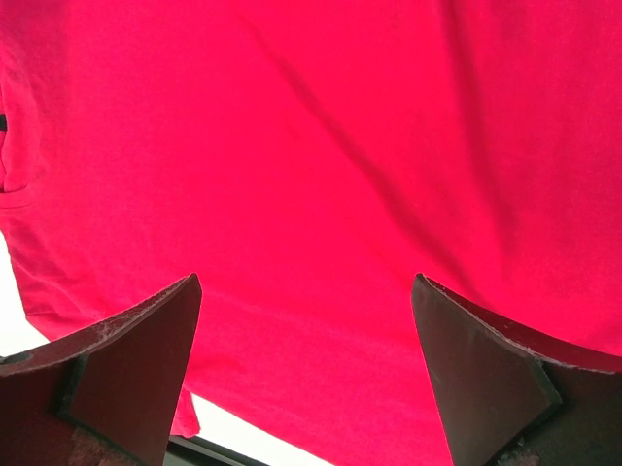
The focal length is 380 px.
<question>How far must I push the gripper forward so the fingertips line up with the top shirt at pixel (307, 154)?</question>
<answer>Approximately 4.6 in.</answer>
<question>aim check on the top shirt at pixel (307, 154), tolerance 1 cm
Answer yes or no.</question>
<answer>No.</answer>
